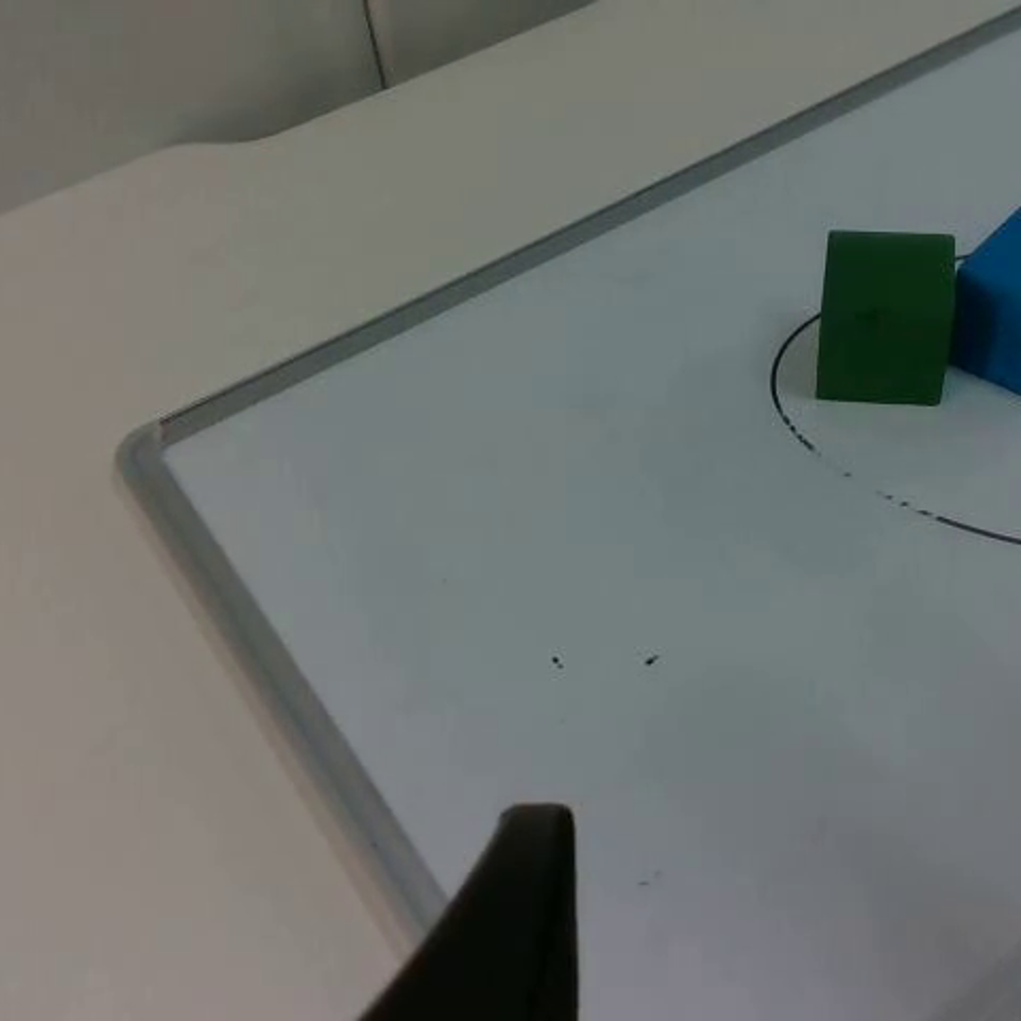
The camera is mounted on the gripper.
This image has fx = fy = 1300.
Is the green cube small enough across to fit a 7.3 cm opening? yes
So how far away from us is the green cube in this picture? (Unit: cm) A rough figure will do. 51 cm
